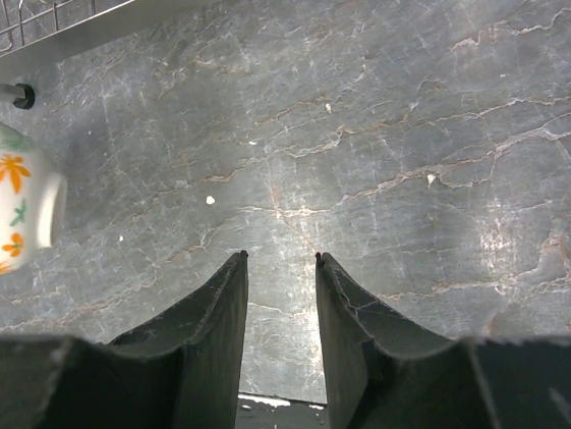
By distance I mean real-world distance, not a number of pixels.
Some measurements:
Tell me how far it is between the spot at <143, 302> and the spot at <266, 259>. 12.6 cm
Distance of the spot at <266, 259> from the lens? 28.6 cm
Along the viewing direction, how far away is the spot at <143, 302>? 33.6 cm
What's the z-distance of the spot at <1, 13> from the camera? 37.8 cm
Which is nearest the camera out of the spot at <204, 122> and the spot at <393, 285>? the spot at <393, 285>
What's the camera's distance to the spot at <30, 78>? 37.0 cm
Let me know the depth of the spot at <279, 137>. 27.5 cm
